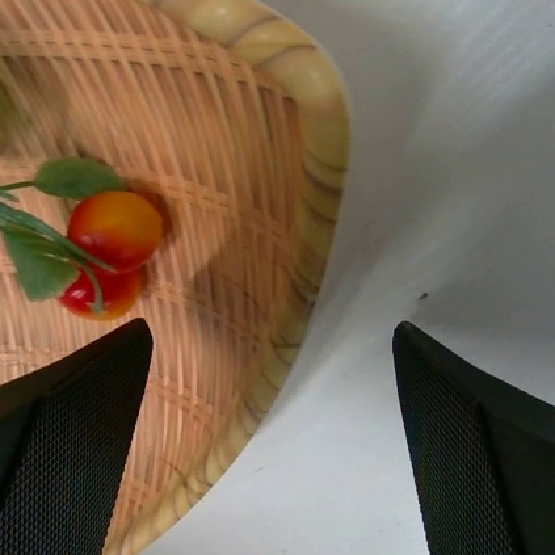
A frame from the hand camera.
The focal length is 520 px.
How far sideways must you move the gripper to be aligned with the woven bowl at (312, 121)?
1.0 centimetres right, roughly.

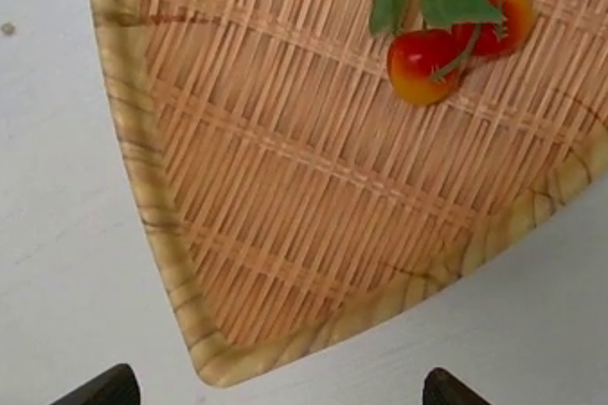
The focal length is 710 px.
How far sideways must you move the gripper to be aligned with the green leafy stem at (452, 2)?
5.0 centimetres right, roughly.

